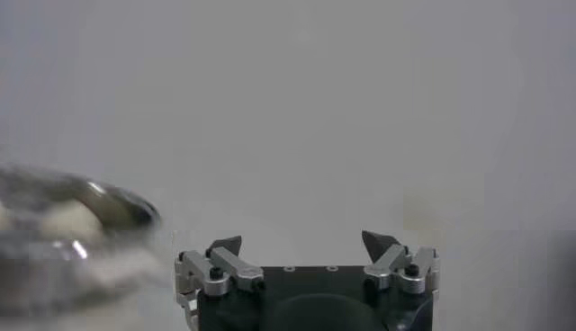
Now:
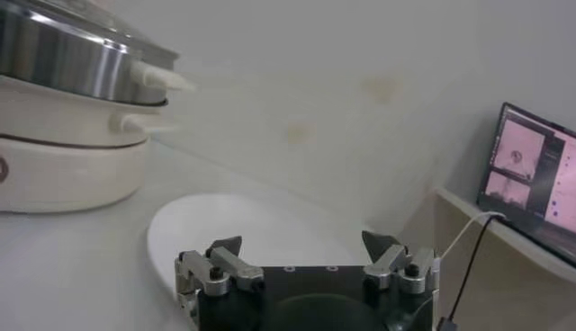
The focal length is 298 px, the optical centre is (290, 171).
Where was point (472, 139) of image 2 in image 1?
[561, 273]
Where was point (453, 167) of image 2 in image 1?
[543, 313]
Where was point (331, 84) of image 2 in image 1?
[356, 215]
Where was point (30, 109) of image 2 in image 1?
out of view
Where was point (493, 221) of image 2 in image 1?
out of view
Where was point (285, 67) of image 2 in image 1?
[302, 201]
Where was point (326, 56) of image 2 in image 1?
[346, 185]
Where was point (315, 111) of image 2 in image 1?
[340, 248]
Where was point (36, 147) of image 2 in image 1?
out of view
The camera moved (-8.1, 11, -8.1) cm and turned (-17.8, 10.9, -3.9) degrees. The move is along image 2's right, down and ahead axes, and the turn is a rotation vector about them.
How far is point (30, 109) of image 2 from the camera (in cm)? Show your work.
In image 1: out of view, so can't triangulate
Estimated depth ≈ 28.8 cm
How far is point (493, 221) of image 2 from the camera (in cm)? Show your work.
In image 1: out of view, so can't triangulate
Estimated depth ≈ 55.9 cm
